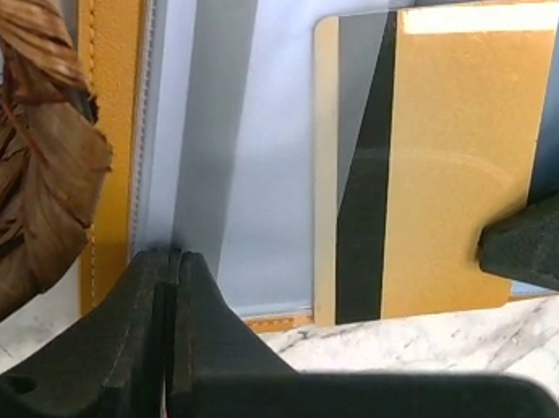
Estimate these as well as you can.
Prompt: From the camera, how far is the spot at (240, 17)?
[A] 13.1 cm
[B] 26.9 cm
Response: [A] 13.1 cm

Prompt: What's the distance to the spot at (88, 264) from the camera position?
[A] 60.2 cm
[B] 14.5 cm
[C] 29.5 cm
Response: [B] 14.5 cm

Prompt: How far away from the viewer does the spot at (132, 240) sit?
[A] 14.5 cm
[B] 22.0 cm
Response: [A] 14.5 cm

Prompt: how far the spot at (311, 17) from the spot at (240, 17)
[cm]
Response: 1.6 cm

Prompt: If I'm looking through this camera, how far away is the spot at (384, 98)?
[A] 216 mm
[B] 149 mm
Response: [B] 149 mm

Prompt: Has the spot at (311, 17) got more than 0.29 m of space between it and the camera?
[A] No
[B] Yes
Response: [A] No

